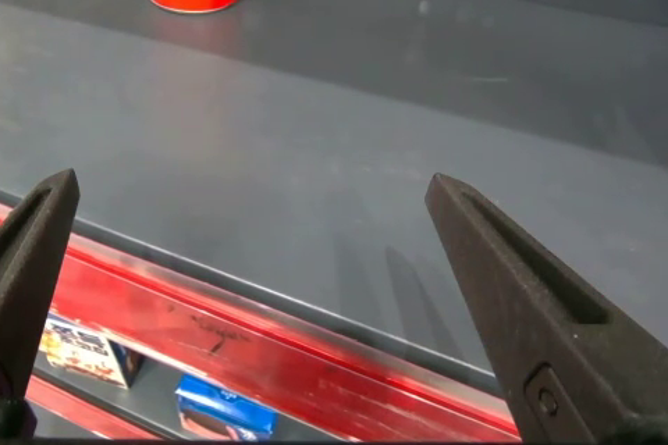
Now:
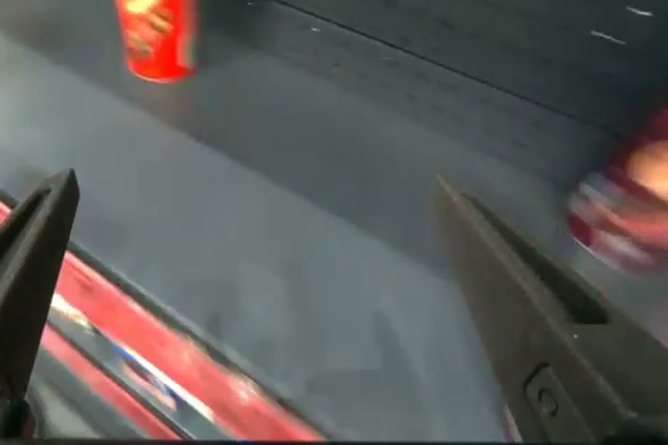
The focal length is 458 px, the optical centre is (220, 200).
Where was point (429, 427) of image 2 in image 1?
out of view
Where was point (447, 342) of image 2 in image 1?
out of view
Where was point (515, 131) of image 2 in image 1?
[650, 21]
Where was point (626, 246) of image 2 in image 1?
out of view
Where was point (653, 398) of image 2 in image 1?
on the gripper
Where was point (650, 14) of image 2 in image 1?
out of view
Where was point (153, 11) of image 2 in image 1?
out of view
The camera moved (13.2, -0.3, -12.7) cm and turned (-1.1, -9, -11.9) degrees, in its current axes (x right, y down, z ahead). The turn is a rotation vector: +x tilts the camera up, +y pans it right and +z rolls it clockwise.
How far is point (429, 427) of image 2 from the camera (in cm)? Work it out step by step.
Match in image 1: out of view, so can't triangulate
Depth by eye: about 26.7 cm
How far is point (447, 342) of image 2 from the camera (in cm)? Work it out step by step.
Match in image 1: out of view, so can't triangulate
Depth by eye: about 29.8 cm
